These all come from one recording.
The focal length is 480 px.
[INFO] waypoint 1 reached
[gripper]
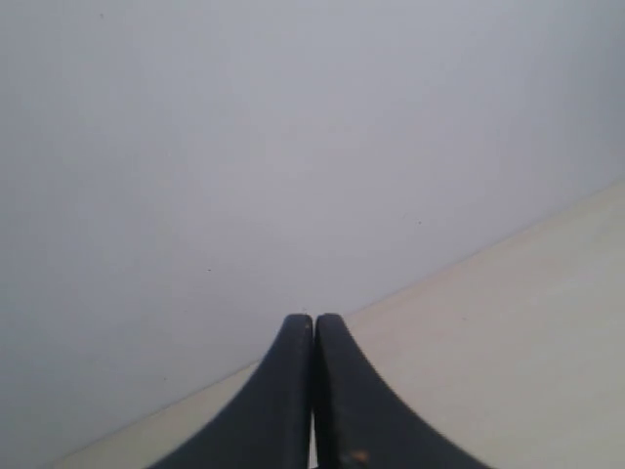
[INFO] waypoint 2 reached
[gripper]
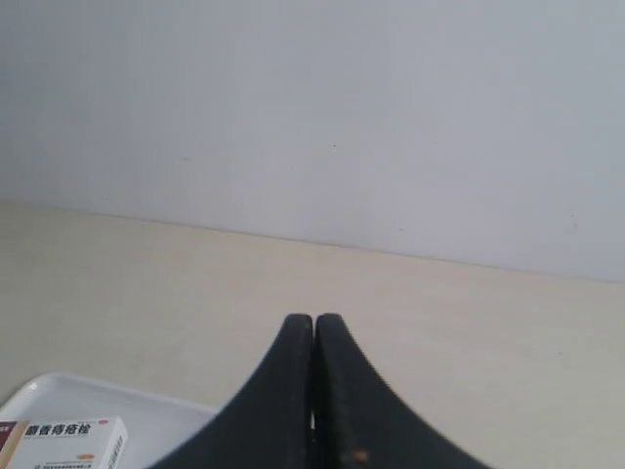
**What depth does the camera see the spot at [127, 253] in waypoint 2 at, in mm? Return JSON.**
{"value_mm": 719}

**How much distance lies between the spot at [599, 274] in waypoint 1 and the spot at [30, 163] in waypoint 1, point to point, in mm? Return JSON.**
{"value_mm": 693}

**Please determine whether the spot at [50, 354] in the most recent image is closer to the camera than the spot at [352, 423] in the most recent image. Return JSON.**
{"value": false}

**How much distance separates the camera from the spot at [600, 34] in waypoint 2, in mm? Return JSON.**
{"value_mm": 463}

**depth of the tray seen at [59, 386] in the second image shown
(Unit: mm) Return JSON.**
{"value_mm": 518}

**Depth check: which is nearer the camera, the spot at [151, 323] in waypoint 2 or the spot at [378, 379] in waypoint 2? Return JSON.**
{"value": "spot at [378, 379] in waypoint 2"}

